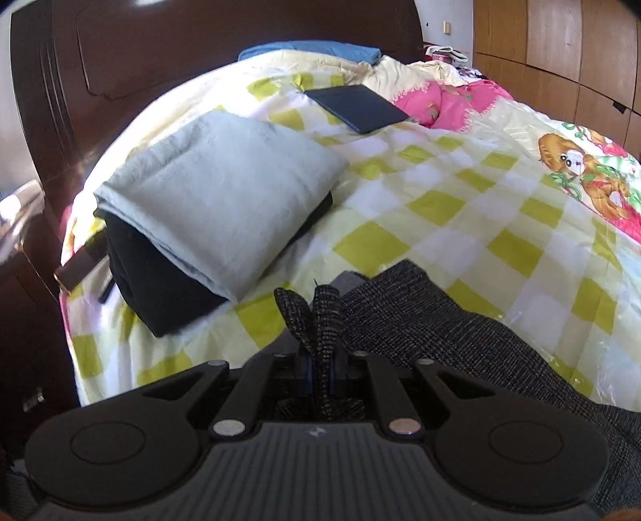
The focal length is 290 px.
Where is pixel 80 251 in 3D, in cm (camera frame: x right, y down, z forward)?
(-33.4, -2.2, 32.4)

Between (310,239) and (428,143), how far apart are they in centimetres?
33.1

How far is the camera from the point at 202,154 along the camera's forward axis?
0.297 metres

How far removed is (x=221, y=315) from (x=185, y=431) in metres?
0.194

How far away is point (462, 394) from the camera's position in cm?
7.0

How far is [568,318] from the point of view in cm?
19.4

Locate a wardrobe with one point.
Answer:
(561, 52)

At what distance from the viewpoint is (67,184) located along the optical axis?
0.525 meters

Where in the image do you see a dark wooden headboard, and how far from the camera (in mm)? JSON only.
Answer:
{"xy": [160, 48], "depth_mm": 512}

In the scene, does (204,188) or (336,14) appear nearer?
(204,188)

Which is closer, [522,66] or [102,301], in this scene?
[102,301]

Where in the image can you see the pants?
[441,341]

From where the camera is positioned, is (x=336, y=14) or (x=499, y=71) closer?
(x=336, y=14)

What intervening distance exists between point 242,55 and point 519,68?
1.971 metres

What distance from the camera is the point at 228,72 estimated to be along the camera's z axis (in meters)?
0.493

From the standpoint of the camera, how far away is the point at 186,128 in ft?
1.009

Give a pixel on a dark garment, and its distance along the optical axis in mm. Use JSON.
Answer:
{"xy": [160, 289], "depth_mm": 232}

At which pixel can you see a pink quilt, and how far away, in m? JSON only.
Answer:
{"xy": [461, 100], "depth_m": 0.616}

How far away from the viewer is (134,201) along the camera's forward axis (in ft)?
0.755

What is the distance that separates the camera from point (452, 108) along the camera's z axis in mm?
599

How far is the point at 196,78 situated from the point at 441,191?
0.528 meters

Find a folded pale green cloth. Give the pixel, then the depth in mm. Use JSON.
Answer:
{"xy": [216, 192], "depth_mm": 273}

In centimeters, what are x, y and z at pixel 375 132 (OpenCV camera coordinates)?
(10.9, -25.0, 50.6)
